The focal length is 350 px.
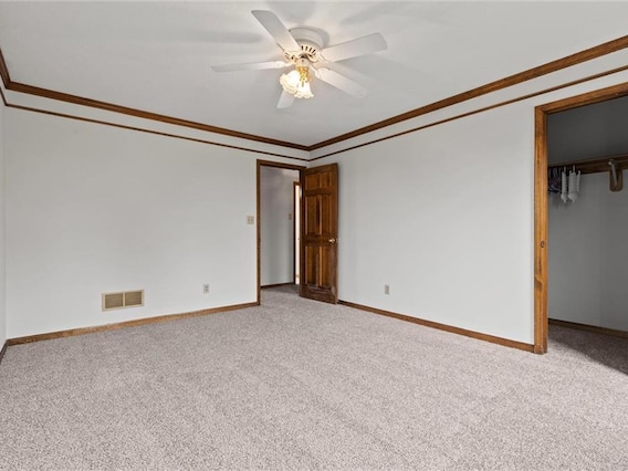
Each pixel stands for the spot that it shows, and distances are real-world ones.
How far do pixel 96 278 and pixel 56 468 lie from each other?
258cm

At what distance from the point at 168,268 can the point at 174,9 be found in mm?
2909

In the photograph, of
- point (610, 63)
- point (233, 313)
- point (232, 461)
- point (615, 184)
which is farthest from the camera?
point (233, 313)

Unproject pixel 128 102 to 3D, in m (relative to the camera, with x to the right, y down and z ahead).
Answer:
(-1.93, -1.39, 3.78)

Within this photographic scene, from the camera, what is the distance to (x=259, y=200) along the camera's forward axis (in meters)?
5.06

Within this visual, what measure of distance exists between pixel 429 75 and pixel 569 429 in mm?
2740

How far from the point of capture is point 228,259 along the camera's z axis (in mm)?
4806

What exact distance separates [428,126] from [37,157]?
13.1ft

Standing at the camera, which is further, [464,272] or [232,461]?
[464,272]

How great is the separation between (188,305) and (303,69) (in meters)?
3.16

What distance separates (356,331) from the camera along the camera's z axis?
3.70m

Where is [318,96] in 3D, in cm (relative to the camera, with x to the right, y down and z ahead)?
(5, -139, 354)

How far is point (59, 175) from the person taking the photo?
3.62m

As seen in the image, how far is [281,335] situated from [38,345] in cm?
222

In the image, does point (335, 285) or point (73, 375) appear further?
point (335, 285)

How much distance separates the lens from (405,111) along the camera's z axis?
3.98 m

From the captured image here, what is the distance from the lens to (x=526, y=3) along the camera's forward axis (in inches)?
82.0

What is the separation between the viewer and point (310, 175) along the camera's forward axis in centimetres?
545

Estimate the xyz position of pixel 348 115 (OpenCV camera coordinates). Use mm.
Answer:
(412, -1402, 4120)

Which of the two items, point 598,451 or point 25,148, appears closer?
point 598,451

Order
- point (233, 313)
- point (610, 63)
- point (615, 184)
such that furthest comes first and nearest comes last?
point (233, 313) → point (615, 184) → point (610, 63)

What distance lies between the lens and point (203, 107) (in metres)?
3.90

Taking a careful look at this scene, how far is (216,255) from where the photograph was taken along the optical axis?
185 inches
